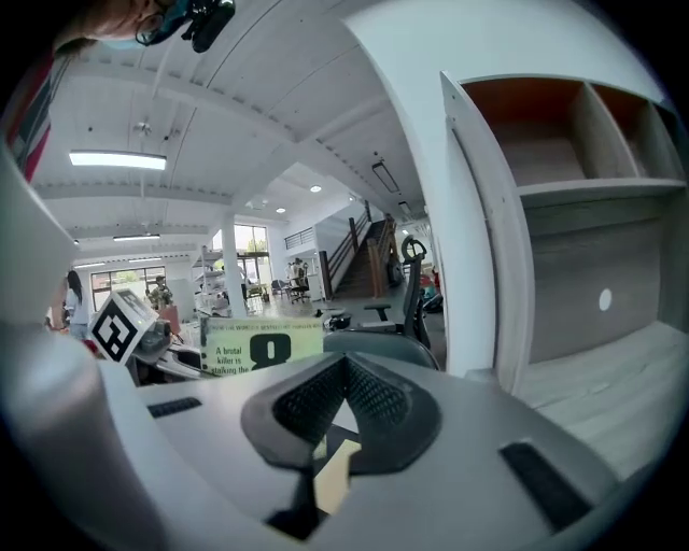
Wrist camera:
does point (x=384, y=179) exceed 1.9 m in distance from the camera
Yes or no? Yes
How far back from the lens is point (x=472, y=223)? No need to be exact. 0.3 m
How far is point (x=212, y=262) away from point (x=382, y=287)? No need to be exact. 3.9 m
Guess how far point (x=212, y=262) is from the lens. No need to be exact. 3.1 m
